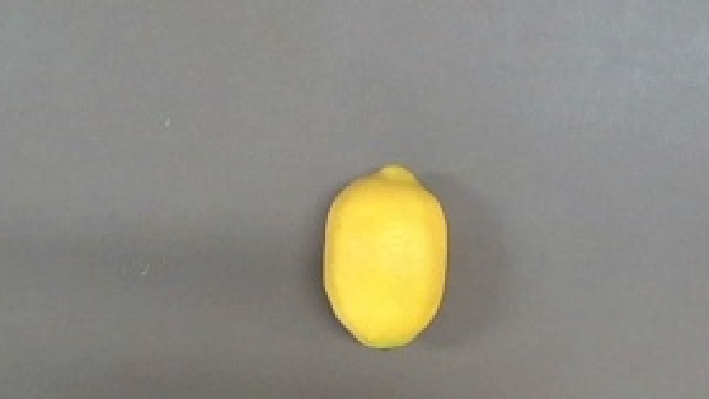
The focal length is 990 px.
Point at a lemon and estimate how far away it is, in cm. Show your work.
Location: (387, 222)
Edge pixels: (384, 166), (384, 346)
Apparent size = 346 − 166 = 180 px
True size ≈ 9.0 cm
Depth = focal length × true size ÷ apparent size = 990 × 9.0 ÷ 180 = 49.5 cm
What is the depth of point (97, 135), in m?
0.531
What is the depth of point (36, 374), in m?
0.551
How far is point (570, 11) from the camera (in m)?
0.509
